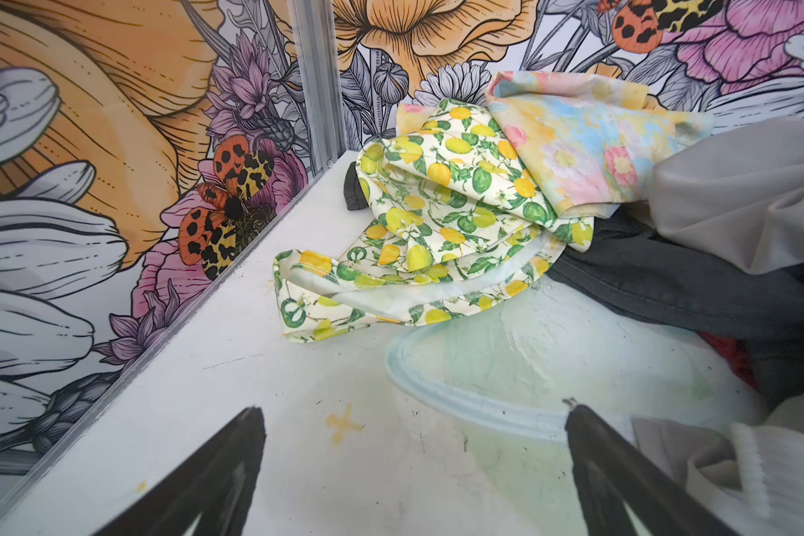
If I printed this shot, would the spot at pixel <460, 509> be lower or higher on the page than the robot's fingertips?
lower
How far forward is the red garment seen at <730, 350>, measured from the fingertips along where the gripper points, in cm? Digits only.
11.3
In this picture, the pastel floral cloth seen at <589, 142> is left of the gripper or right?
right
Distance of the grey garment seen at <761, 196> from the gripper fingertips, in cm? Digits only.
26.6
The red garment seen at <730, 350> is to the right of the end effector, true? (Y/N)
Y
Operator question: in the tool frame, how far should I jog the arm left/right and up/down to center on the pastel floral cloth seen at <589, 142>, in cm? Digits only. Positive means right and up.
[17.5, 3.8]
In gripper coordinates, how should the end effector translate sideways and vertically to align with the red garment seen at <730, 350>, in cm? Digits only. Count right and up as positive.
[23.9, -8.1]
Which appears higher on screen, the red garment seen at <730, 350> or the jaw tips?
the red garment seen at <730, 350>
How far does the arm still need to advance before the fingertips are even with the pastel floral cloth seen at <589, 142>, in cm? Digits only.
25.5
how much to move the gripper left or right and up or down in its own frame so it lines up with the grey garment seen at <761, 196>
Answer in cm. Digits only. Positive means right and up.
[22.9, 2.5]
